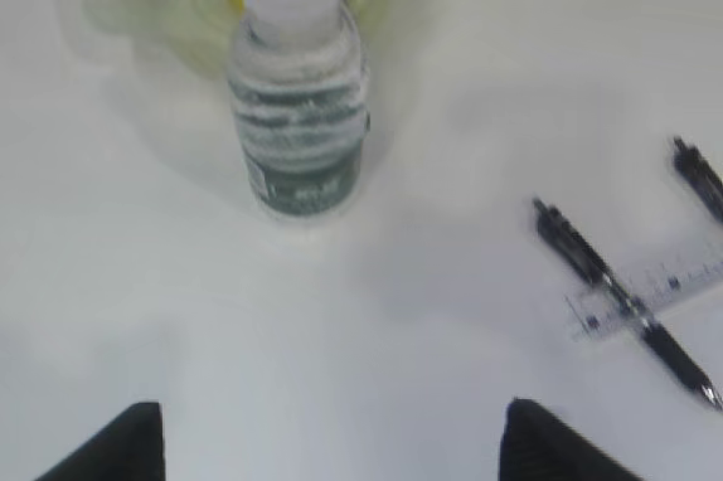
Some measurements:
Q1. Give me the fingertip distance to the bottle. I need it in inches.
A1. Around 5.7 in.

